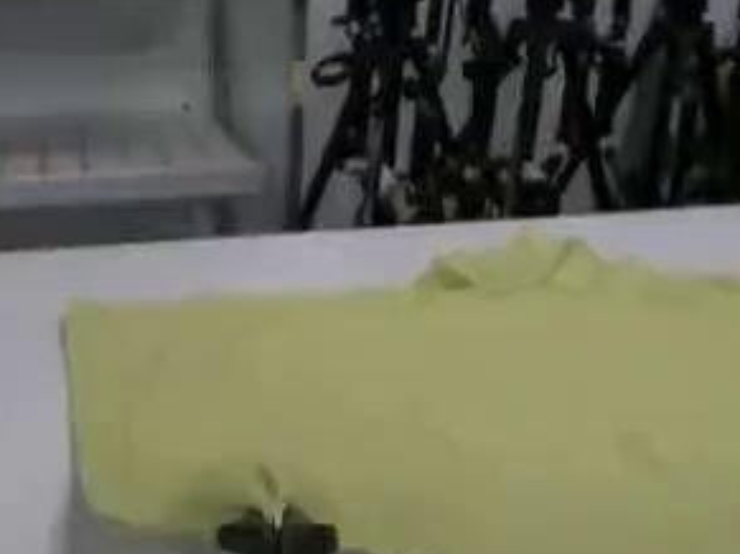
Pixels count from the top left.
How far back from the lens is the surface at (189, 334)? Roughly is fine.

0.5 m

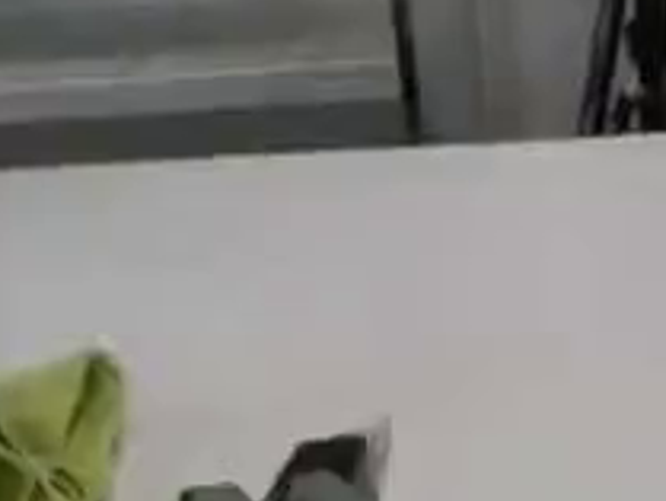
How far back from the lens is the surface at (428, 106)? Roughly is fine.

1.1 m

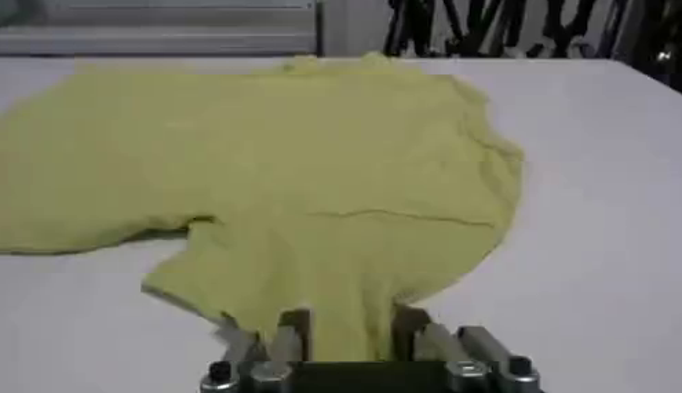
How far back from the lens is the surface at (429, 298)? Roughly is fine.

0.2 m

